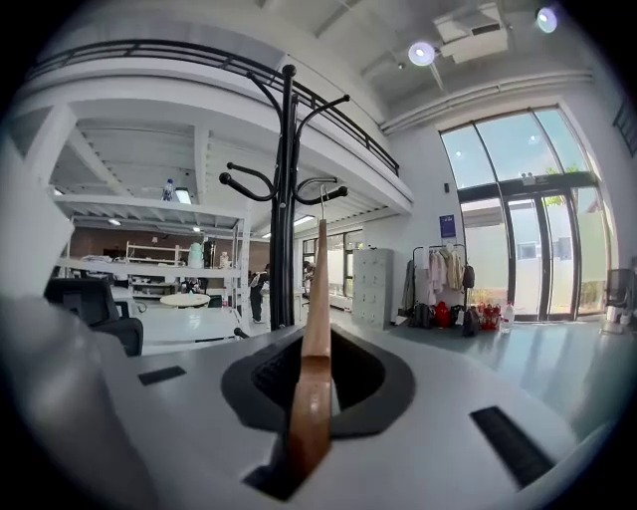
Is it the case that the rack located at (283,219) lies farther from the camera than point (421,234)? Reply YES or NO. NO
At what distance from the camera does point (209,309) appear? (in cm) ~127.6 cm
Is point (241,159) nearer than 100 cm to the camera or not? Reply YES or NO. NO
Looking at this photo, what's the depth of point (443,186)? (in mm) ~2540 mm
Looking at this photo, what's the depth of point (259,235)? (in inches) ~180.5 in
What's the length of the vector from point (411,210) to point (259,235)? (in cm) ~434.2 cm
